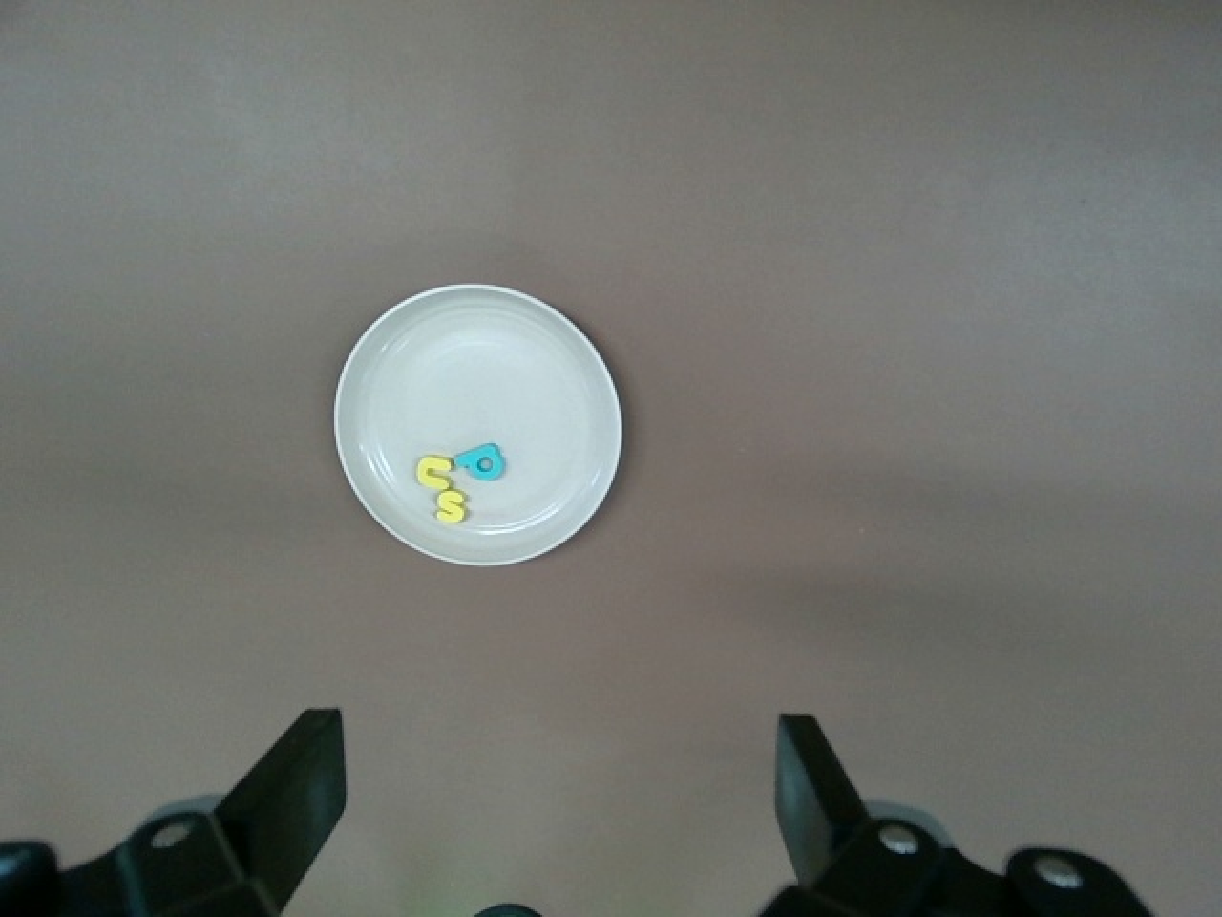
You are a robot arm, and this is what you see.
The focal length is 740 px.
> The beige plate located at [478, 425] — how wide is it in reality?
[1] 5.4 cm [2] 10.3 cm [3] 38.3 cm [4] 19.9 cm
4
